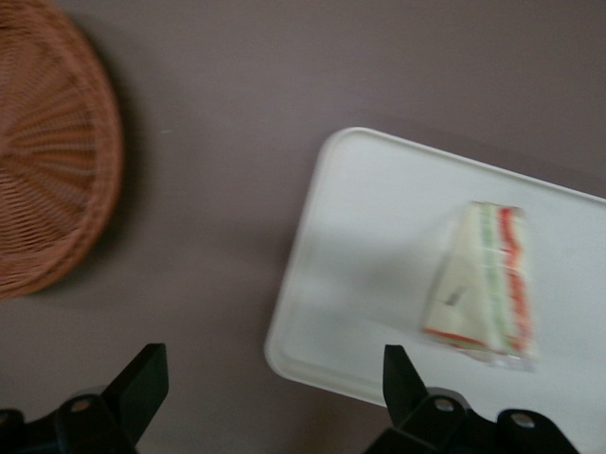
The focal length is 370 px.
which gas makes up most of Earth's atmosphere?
nitrogen

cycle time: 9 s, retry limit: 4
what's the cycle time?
The cycle time is 9 s.

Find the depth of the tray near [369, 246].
365 mm.

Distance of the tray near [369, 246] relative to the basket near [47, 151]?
329 mm.

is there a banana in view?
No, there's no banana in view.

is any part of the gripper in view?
yes, it is

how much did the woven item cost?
can't tell from the photo

